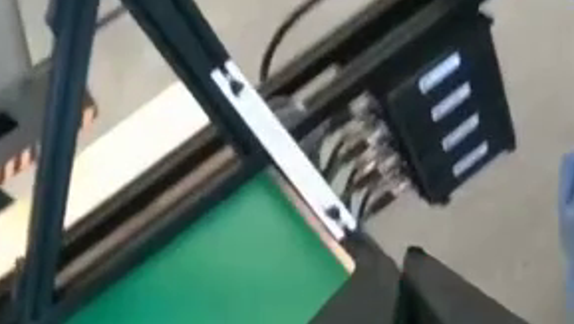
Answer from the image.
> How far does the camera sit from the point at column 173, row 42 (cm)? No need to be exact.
The depth is 45 cm.
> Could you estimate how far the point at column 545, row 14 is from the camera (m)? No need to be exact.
The camera is 1.70 m from the point at column 545, row 14.
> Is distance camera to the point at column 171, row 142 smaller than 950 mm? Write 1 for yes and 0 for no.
1
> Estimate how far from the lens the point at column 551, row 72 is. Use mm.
Somewhere near 1572 mm.
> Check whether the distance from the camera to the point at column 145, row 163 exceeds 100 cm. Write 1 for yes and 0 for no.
0
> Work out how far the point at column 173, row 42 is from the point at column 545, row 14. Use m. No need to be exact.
About 1.51 m, straight-line.
